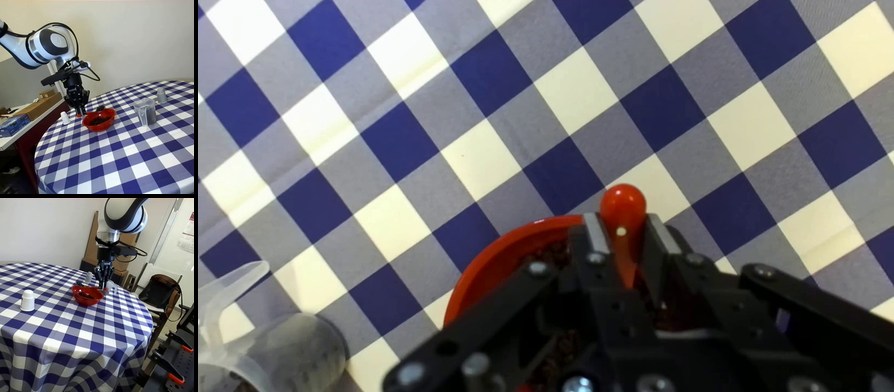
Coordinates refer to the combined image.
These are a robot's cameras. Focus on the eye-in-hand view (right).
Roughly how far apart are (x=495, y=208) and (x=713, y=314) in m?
0.202

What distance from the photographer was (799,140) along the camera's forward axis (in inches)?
10.33

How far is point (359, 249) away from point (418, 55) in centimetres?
14.7

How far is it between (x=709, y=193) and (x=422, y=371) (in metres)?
0.237

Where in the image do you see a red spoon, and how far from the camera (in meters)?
(623, 204), 0.161 meters

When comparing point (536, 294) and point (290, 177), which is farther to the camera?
point (290, 177)

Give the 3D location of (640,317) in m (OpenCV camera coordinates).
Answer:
(0.022, 0.028, 0.094)

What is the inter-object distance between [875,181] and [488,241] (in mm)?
263

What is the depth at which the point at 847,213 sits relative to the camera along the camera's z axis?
0.872 ft

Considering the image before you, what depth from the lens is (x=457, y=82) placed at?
274mm

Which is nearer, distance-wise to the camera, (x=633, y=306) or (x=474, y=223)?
(x=633, y=306)

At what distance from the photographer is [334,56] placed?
27.9cm

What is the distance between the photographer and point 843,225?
0.267 meters

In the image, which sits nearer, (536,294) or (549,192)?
(536,294)

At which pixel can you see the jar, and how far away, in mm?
[290, 354], 262 mm

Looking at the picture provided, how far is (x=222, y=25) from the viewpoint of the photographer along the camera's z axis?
0.282 meters

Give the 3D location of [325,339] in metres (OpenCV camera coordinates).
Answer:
(-0.162, 0.106, 0.294)

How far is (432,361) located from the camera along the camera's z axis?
0.084 m

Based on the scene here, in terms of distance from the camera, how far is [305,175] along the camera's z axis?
0.958 feet
